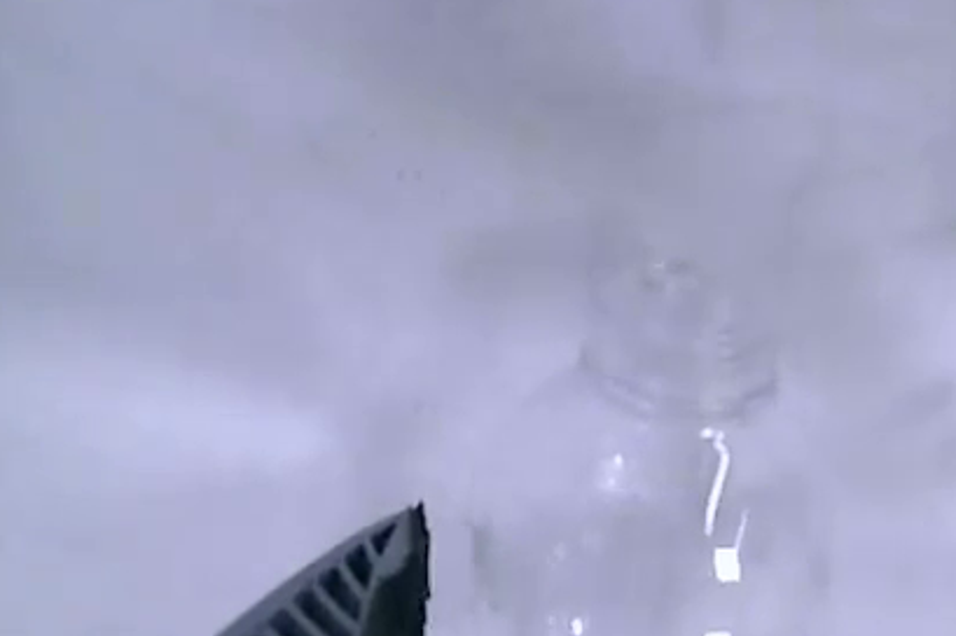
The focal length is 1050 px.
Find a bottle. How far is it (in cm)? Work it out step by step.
Location: (648, 569)
Endpoints: (484, 593), (818, 595)
Size in the image = sqrt((818 - 484)**2 + (595 - 593)**2) = 334 px
Real size ~ 4.8 cm
Depth = focal length * real size / size in the image = 1050 * 4.8 / 334 = 15.1 cm
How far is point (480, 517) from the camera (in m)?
0.147
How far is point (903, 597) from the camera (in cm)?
15.2
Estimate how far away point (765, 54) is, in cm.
11.4
